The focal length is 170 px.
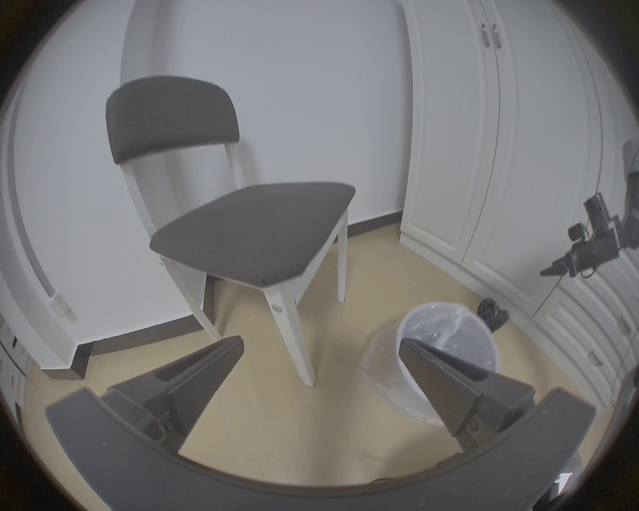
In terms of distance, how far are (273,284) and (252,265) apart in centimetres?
3.1

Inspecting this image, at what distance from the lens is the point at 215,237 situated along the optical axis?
22.7 centimetres

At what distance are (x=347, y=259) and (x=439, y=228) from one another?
0.491 meters

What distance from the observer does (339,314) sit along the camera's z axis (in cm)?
62.2

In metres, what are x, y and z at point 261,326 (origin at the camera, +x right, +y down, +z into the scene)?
(-0.216, 0.260, 0.592)

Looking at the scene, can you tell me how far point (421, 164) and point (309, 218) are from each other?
76.3 centimetres

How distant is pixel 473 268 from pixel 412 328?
573 mm

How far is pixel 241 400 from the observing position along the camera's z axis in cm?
37.3

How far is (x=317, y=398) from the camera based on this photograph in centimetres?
38.6

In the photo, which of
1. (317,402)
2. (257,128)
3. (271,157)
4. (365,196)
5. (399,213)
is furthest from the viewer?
(399,213)

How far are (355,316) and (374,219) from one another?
0.718m

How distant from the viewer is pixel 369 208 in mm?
1037

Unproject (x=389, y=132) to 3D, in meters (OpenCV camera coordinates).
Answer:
(0.398, -0.705, 0.810)

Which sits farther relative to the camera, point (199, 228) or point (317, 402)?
point (317, 402)

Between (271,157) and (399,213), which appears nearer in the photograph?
(271,157)

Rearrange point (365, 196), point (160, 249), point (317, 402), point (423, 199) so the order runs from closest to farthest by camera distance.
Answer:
point (160, 249) < point (317, 402) < point (423, 199) < point (365, 196)

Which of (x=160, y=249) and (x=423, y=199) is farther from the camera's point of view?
(x=423, y=199)

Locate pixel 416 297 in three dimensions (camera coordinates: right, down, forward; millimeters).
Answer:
(410, 175, 655)

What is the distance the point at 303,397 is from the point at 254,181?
0.800m

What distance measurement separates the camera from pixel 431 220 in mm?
747

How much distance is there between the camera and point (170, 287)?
1.449 ft

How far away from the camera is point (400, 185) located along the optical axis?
1.057 metres

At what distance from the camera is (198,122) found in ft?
1.039
